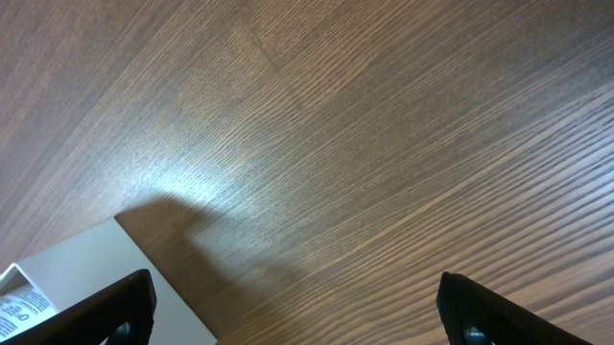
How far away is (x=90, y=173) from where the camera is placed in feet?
1.128

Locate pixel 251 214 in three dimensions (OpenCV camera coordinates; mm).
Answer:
(-51, 42, 306)

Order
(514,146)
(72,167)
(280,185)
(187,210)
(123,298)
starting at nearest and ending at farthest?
(123,298), (514,146), (280,185), (187,210), (72,167)

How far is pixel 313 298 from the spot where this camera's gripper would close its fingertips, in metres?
0.236

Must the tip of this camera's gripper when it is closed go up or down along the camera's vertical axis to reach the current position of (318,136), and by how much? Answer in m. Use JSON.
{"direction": "up", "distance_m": 0.065}

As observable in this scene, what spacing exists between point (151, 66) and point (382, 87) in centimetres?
21.6

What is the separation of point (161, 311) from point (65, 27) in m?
0.303

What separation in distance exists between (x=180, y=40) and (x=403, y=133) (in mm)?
214

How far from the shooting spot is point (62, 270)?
27.2cm

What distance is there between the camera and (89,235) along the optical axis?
312mm

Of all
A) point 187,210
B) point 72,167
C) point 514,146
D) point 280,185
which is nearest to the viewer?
point 514,146

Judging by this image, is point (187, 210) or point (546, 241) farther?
point (187, 210)

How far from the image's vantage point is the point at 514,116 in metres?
0.231

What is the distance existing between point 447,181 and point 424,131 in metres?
0.045

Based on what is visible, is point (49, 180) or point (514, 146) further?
point (49, 180)

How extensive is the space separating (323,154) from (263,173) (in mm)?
61

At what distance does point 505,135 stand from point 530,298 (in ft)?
0.466

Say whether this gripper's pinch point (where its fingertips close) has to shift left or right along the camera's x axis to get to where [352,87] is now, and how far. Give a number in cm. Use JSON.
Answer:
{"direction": "right", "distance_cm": 4.0}

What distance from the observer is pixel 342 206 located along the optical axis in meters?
0.281

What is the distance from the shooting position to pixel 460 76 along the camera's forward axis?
0.234 metres

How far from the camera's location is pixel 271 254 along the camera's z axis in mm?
311

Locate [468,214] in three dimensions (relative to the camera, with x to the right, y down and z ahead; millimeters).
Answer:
(136, 35, 256)

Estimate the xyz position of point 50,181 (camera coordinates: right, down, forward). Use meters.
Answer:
(-0.298, 0.012, 0.362)

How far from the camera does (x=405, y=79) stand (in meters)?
0.244

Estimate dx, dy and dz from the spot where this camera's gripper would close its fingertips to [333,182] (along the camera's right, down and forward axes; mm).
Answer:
(26, -25, 183)

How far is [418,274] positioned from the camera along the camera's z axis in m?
0.279

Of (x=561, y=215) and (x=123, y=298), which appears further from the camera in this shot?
(x=561, y=215)
